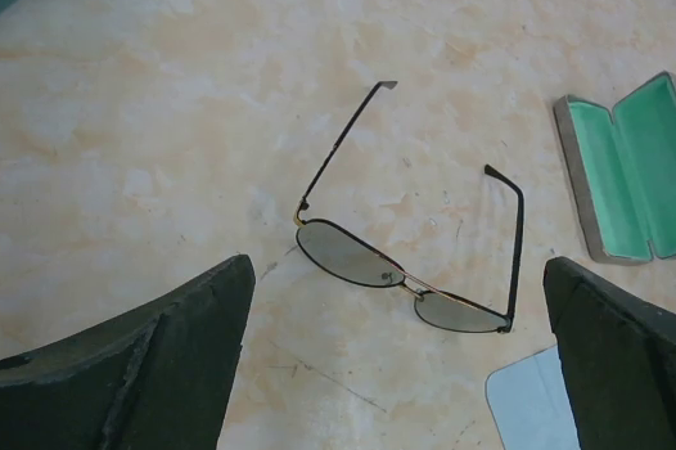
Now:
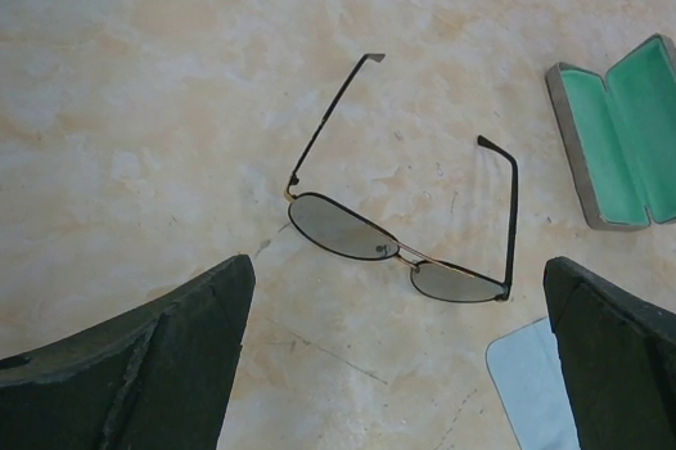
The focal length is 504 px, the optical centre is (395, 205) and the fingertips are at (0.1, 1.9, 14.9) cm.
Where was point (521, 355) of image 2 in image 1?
[520, 386]
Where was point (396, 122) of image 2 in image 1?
[405, 149]
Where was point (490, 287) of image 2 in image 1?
[492, 319]
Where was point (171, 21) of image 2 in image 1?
[190, 41]
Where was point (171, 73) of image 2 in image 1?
[187, 93]
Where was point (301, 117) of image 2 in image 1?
[312, 141]
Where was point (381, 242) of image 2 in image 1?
[386, 269]
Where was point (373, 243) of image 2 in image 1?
[378, 270]
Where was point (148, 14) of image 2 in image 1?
[167, 34]
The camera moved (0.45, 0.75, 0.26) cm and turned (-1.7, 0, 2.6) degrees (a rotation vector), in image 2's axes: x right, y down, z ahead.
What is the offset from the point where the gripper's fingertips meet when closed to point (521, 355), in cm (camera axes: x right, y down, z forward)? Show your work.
Same point in image 1: (520, 386)
Lens distortion: small
With the camera's turn undone = (520, 386) rotated by (1.7, 0, -2.6) degrees = (526, 364)
Shift in y = 364 − 355 = 9 px, too small to triangulate
Estimated depth ≈ 33.1 cm
Right of the camera = (x − centre x) × depth / focal length = (521 − 395) × 33.1 / 504 = 8.3 cm
Down from the camera = (y − centre y) × depth / focal length = (355 − 205) × 33.1 / 504 = 9.9 cm
Offset = (right, down, depth) − fingertips = (8.3, 9.9, 33.1) − (0.1, 1.9, 14.9) = (8.2, 8.0, 18.2) cm
If I closed now, would that point be between the fingertips? no
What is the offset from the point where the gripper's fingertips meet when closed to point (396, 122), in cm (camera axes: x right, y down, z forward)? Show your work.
Same point in image 1: (405, 149)
Lens distortion: small
With the camera's turn undone = (405, 149) rotated by (1.7, 0, -2.6) degrees = (402, 133)
Shift in y = 133 − 122 = 11 px
Pixels from centre = 133 − 205 = -72 px
Depth = (focal length × move down − pixels from centre × move ahead) / shift = (504 × 0.75 − (-72) × 0.26) / 11 = (378 − (-18.72)) / 11 = 396.72 / 11 = 36.1 cm
Right of the camera = (x − centre x) × depth / focal length = (396 − 395) × 36.1 / 504 = 0.1 cm
Down from the camera = (y − centre y) × depth / focal length = (122 − 205) × 36.1 / 504 = -5.9 cm
Offset = (right, down, depth) − fingertips = (0.1, -5.9, 36.1) − (0.1, 1.9, 14.9) = (0.0, -7.8, 21.2) cm
If I closed now, would that point be between the fingertips? no
